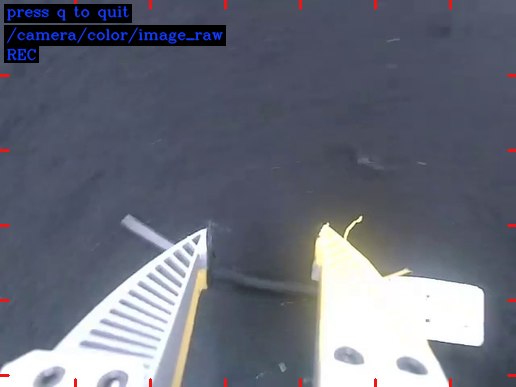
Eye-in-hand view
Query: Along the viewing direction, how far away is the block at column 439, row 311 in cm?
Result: Maybe 19.5 centimeters.
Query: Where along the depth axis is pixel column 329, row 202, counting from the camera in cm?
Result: It's 19.9 centimeters away.
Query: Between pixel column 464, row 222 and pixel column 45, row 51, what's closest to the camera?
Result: I'd say pixel column 45, row 51.
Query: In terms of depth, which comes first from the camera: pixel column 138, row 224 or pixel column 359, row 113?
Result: Pretty sure it's pixel column 138, row 224.
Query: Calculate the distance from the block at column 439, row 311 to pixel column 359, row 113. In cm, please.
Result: ~11.7 centimeters
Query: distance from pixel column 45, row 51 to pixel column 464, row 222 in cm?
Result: About 24.6 centimeters.
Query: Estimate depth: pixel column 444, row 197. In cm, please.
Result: It's about 21.6 centimeters away.
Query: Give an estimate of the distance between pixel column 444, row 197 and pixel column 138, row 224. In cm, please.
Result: roughly 17.2 centimeters
